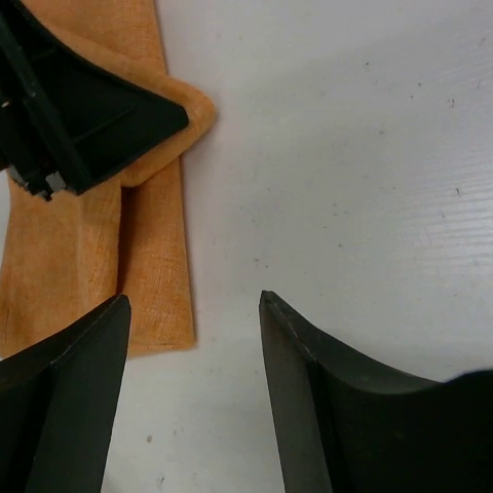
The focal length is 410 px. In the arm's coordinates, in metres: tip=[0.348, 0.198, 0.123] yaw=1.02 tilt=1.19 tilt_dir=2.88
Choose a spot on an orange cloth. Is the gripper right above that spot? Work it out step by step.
Orange cloth: pixel (57, 281)
Where the gripper would land: (296, 313)
Offset right in the picture ≈ -0.212 m
Offset up in the picture ≈ 0.037 m
Picture right, in the arm's axes = (cos(yaw), sin(yaw)) = (cos(1.02), sin(1.02)) = (0.523, 0.852)
Picture up, in the arm's axes = (-sin(yaw), cos(yaw)) = (-0.852, 0.523)
Move = offset right · picture right + offset up · picture up = -0.212 · (0.523, 0.852) + 0.037 · (-0.852, 0.523) = (-0.142, -0.161) m
Goal = tip + move = (0.348, 0.198) + (-0.142, -0.161) = (0.206, 0.037) m
Distance to move = √((-0.142)² + (-0.161)²) = 0.215 m
Lined up (within 0.02 m)? 0.215 ≥ 0.02, so no
